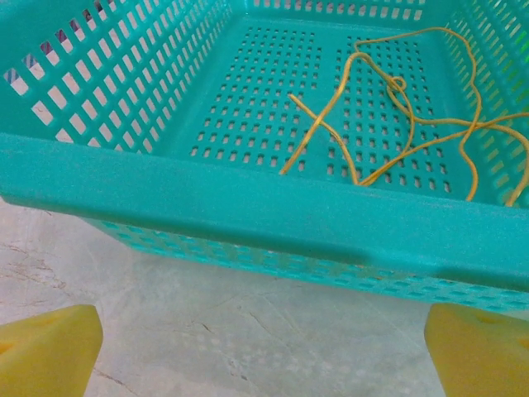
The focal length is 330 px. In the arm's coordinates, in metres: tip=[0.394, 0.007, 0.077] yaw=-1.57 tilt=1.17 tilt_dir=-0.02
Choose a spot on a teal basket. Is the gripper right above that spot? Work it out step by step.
Teal basket: at (166, 91)
Going straight down, the gripper lands at: (262, 322)
Gap right in the image ≈ -0.064 m
Gap up in the image ≈ 0.173 m
Image right, in the arm's axes = (cos(yaw), sin(yaw)) = (cos(-1.57), sin(-1.57)) = (0.001, -1.000)
Image up, in the arm's axes = (-sin(yaw), cos(yaw)) = (1.000, 0.001)
Move = gap right × image right + gap up × image up = -0.064 × (0.001, -1.000) + 0.173 × (1.000, 0.001) = (0.173, 0.064) m
Goal = tip + move = (0.394, 0.007) + (0.173, 0.064) = (0.567, 0.071) m
Distance to move = √(0.173² + 0.064²) = 0.184 m
Lined up (within 0.02 m)? 0.184 ≥ 0.02, so no
